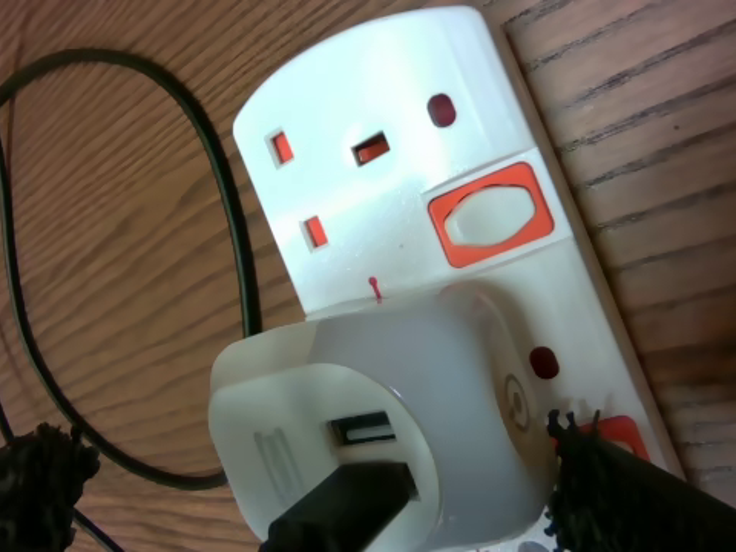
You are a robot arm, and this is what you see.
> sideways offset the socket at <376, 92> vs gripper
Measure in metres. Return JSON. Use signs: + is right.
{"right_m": 0.011}
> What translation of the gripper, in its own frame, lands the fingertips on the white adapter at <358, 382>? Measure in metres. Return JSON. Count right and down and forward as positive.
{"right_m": 0.006, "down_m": -0.021, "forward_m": -0.004}
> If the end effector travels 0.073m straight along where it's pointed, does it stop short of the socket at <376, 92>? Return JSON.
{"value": false}
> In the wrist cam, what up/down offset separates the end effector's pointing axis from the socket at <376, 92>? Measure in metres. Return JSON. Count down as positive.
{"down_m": -0.062}
